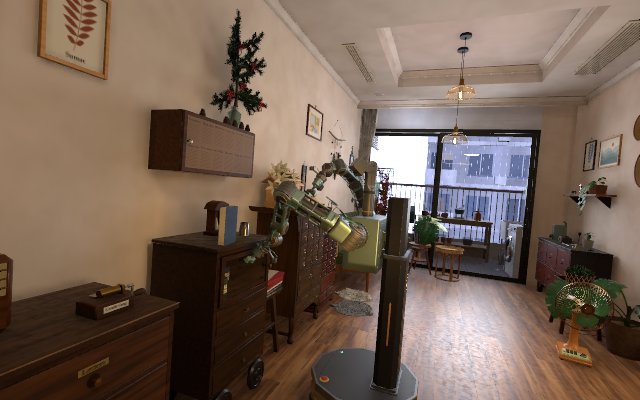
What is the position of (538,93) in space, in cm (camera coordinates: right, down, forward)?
(292.3, -142.5, 432.1)

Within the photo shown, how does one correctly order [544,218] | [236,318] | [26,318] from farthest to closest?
[544,218] > [236,318] > [26,318]

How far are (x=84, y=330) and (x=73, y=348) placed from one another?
0.092 meters

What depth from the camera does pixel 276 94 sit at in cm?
281.1

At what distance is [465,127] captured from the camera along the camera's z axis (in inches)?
202.62

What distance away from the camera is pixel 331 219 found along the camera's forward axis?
4.727 ft

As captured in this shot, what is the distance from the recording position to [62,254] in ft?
4.252

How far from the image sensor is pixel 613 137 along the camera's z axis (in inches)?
139.83

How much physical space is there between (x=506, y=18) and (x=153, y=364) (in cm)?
370.2

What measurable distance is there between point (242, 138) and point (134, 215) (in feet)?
2.498

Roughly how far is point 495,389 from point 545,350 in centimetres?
97.7

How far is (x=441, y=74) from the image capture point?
4.288 metres

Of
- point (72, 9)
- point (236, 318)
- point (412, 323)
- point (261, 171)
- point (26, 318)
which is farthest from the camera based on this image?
point (412, 323)

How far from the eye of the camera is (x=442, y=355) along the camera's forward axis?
249.8cm

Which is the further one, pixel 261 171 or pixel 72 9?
pixel 261 171

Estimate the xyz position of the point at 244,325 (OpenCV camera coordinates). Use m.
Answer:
(-0.415, 0.690, 1.775)

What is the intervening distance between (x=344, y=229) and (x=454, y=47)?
3176 mm

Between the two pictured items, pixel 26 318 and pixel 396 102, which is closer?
pixel 26 318

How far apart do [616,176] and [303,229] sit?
347.5 cm

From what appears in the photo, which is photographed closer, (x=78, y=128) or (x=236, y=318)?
(x=78, y=128)

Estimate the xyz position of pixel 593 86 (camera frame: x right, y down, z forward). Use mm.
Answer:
(3326, -1380, 3929)

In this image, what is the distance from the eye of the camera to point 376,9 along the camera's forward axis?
262.5cm

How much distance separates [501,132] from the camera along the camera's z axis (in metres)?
4.946
